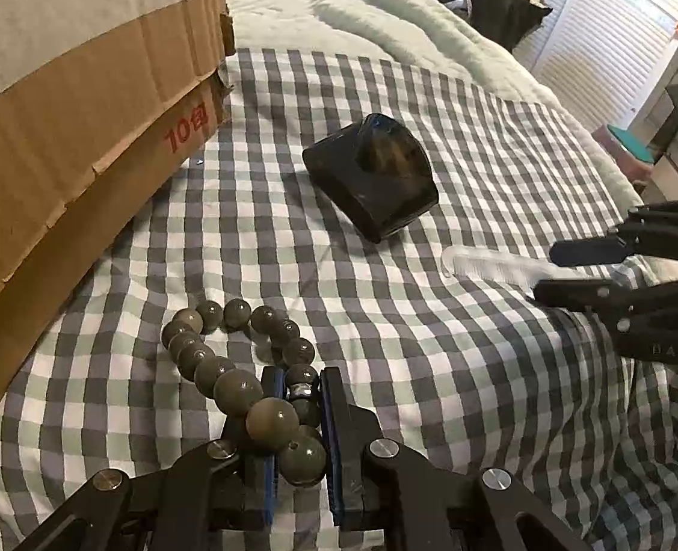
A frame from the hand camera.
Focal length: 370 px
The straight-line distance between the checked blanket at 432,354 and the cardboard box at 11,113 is 0.18m.
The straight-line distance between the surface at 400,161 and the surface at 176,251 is 0.13m.
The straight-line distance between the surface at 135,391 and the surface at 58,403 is 0.03m.
